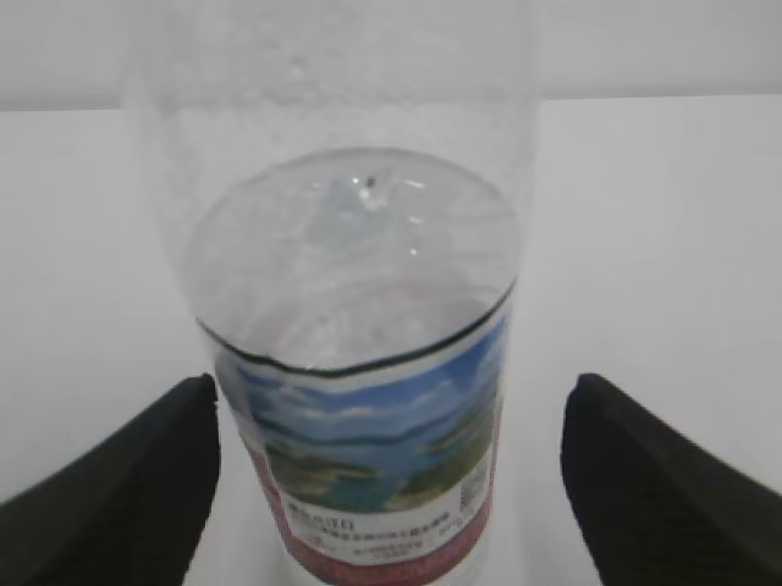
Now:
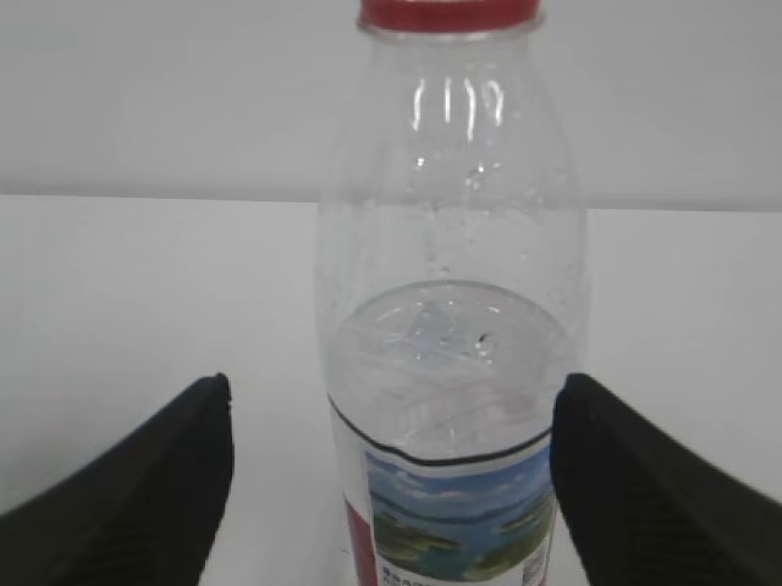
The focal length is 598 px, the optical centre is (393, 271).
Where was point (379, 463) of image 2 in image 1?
[256, 380]
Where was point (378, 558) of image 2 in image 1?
[281, 493]
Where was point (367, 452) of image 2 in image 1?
[238, 367]
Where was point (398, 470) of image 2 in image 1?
[282, 386]
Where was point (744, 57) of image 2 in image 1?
out of view
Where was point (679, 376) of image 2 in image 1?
[634, 263]
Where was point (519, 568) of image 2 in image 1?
[456, 490]
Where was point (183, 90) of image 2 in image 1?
out of view
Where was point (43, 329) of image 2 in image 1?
out of view
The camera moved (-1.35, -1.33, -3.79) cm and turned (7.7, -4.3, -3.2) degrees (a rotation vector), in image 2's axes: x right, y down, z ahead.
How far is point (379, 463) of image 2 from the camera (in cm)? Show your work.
In image 1: (256, 380)
Lens distortion: small
Without the rotation = (256, 380) rotated by (-7.7, 4.3, 3.2) degrees = (291, 456)
Parallax in x = 291 − 379 = -88 px
Pixels from centre = 291 − 393 = -102 px
Depth = (focal length × move right − pixels from centre × move ahead) / parallax = (598 × (-1.35) − (-102) × (-3.79)) / (-88) = (-807.3 − 386.58) / (-88) = -1193.88 / (-88) = 13.6 cm
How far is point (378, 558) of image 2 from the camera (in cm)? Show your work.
In image 1: (281, 493)
Lens distortion: small
Without the rotation = (281, 493) rotated by (-7.7, 4.3, 3.2) degrees = (306, 580)
Parallax in x = 306 − 378 = -72 px
Pixels from centre = 306 − 393 = -87 px
Depth = (focal length × move right − pixels from centre × move ahead) / parallax = (598 × (-1.35) − (-87) × (-3.79)) / (-72) = (-807.3 − 329.73) / (-72) = -1137.03 / (-72) = 15.8 cm
